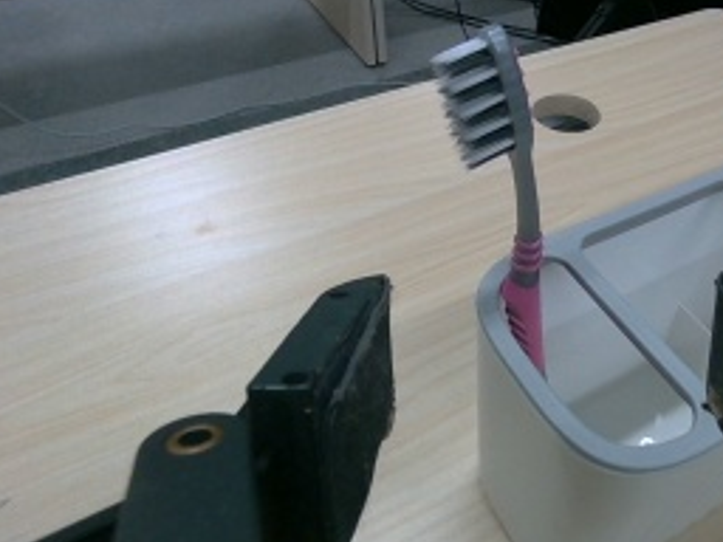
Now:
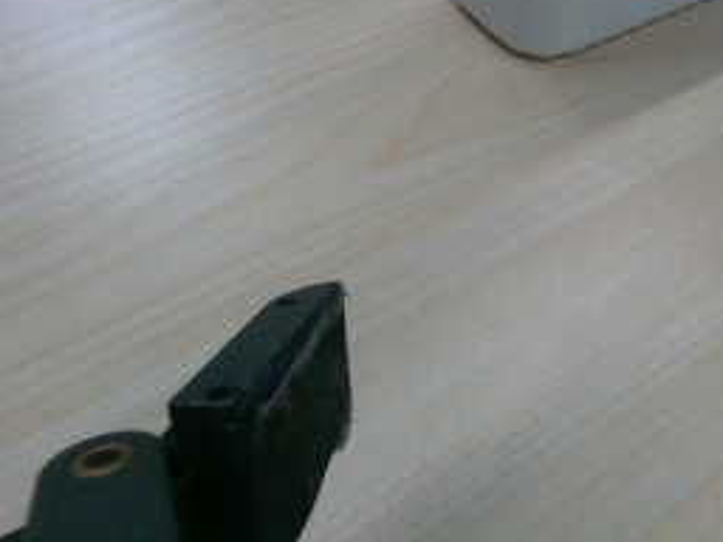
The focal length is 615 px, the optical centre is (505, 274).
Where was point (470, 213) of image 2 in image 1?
out of view
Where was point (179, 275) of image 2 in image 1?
out of view
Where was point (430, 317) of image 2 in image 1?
out of view
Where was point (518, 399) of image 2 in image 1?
out of view
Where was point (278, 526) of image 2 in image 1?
on the gripper
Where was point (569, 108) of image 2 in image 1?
out of view
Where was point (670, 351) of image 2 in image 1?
out of view
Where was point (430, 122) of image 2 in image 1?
out of view
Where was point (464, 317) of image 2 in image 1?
out of view
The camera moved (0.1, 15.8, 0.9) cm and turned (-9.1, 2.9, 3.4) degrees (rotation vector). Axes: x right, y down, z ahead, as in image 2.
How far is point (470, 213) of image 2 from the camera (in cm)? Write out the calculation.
Match in image 1: out of view, so can't triangulate
Estimated depth ≈ 19.0 cm
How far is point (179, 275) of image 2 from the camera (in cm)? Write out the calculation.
Match in image 1: out of view, so can't triangulate
Estimated depth ≈ 17.0 cm
